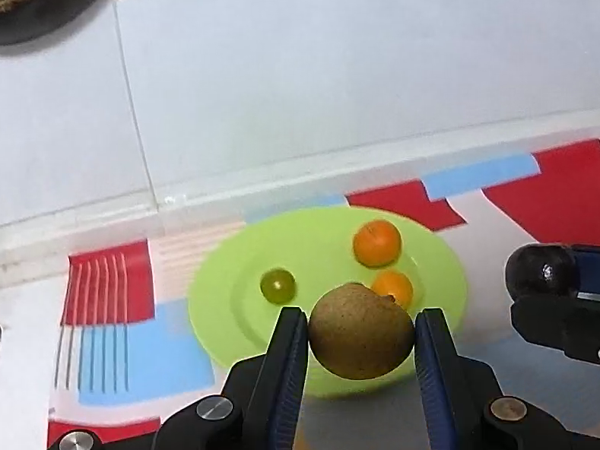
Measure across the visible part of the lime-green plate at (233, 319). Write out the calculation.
Actual size ≈ 22.1 cm
Edges: (187, 301), (456, 256)
Apparent size = √((456 - 187)² + (301 - 256)²) = 273 px
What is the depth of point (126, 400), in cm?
27.8
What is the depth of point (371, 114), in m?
0.469
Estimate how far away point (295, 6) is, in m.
0.387
